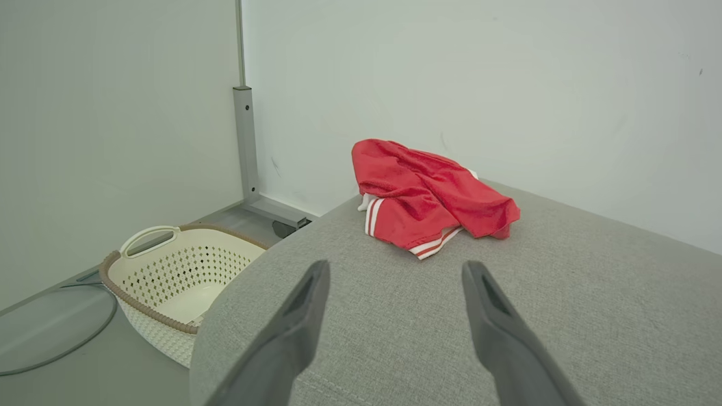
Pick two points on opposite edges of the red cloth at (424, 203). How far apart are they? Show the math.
Real size ≈ 17.0 cm
Endpoints: (355, 171), (494, 237)
Size in pixels = √((494 - 355)² + (237 - 171)²) = 154 px
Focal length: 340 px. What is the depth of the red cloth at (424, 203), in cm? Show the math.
Distance = focal length × real size / size in pixels = 340 × 17.0 / 154 = 37.5 cm
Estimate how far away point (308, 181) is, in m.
0.903
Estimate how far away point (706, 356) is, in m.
0.267
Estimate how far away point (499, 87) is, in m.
0.631
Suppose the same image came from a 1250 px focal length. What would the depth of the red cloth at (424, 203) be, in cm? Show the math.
Distance = focal length × real size / size in pixels = 1250 × 17.0 / 154 = 138.0 cm
